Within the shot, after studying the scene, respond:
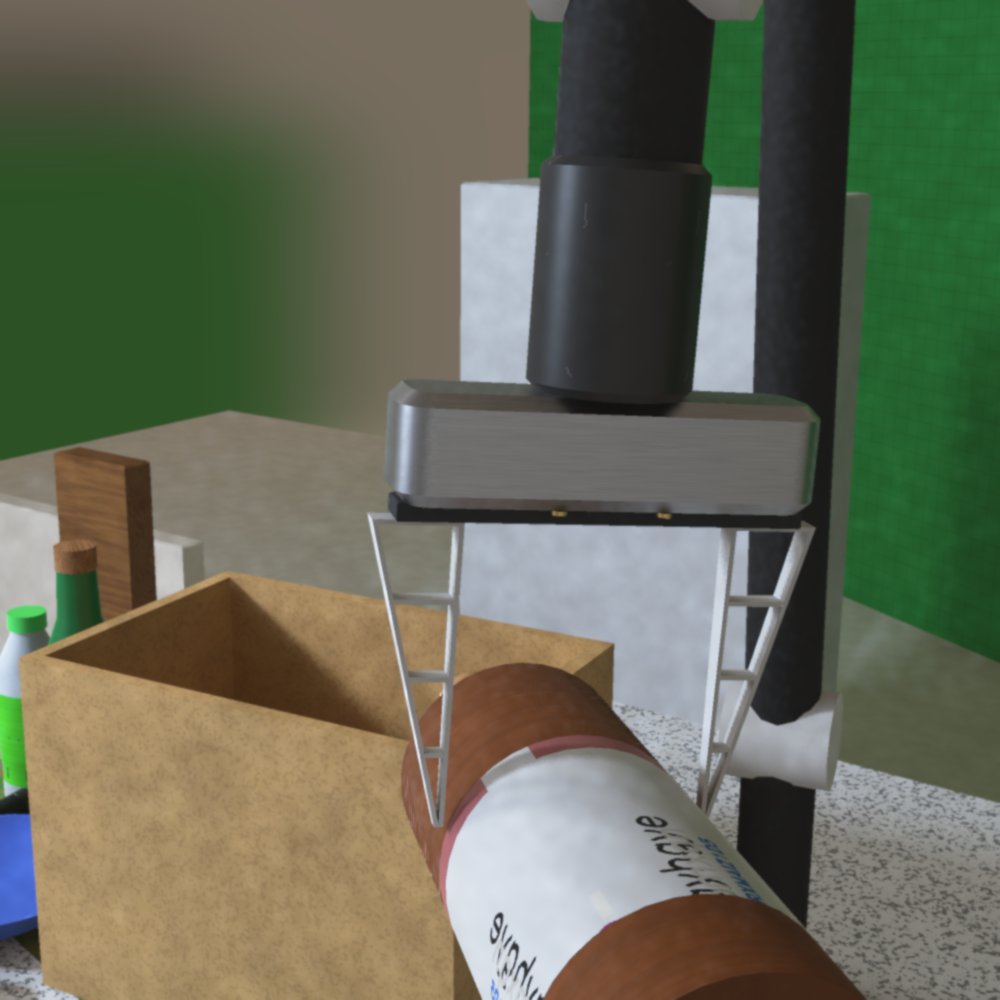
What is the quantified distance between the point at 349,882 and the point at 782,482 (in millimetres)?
444

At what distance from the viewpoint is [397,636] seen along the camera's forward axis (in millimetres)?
475

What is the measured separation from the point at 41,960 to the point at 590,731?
599 millimetres

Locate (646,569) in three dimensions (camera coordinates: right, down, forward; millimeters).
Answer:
(247, 117, 2579)

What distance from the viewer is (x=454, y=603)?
47.7 centimetres

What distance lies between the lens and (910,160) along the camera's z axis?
4261mm

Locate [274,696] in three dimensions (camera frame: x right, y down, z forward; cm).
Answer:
(-15.9, 13.8, 107.5)

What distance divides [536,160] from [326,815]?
547.8 cm

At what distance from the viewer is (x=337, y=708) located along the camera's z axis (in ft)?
3.445

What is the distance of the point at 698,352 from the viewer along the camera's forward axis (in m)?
2.438

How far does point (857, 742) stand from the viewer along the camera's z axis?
3.653 m

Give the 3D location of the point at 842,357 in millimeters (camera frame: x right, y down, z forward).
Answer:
(551, -229, 2458)

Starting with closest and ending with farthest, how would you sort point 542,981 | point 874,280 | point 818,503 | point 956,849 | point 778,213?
1. point 542,981
2. point 778,213
3. point 818,503
4. point 956,849
5. point 874,280

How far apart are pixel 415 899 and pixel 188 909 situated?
0.163 metres

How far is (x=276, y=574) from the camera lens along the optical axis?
4.888 m

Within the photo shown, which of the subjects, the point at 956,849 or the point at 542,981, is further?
the point at 956,849

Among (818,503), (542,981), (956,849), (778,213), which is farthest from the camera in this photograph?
(956,849)

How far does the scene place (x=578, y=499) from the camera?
46.3 cm

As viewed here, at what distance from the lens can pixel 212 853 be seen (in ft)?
2.861

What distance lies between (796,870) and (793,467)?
0.502 metres

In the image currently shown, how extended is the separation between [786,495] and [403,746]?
1.211ft

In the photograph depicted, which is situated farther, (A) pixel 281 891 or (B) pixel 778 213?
(A) pixel 281 891
